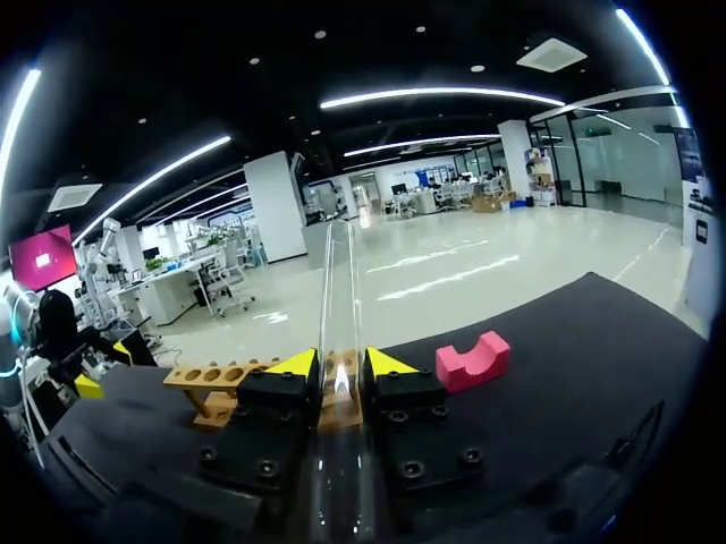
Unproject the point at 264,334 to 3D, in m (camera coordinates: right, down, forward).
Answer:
(-0.803, 0.691, 2.154)

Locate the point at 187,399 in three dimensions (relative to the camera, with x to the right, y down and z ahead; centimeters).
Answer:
(-25.0, 21.2, 26.7)

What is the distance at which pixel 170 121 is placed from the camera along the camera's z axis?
81.35 inches

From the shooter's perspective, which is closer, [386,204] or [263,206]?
[263,206]

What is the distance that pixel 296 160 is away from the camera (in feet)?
16.380

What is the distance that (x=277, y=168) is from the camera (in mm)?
4678

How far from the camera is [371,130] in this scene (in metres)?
4.740

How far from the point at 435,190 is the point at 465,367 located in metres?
5.844

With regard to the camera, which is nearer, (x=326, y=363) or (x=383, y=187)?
(x=326, y=363)

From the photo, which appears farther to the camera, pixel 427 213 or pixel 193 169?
pixel 427 213

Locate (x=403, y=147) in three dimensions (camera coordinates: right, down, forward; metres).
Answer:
(1.325, -2.782, 5.177)

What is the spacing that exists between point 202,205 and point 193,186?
0.609 meters

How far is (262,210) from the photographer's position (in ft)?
16.025

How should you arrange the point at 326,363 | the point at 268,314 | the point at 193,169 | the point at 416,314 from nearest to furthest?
the point at 326,363
the point at 416,314
the point at 268,314
the point at 193,169

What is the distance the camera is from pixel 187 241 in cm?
395.6

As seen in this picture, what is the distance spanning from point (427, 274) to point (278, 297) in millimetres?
1919

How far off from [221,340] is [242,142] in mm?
3249

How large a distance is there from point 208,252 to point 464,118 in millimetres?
6103

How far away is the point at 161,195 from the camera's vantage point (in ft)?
14.484

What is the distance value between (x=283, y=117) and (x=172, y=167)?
2.177 m

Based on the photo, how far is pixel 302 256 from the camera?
16.696 feet

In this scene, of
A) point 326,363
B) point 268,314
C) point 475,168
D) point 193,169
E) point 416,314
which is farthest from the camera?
point 475,168

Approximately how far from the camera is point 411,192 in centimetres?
535.1
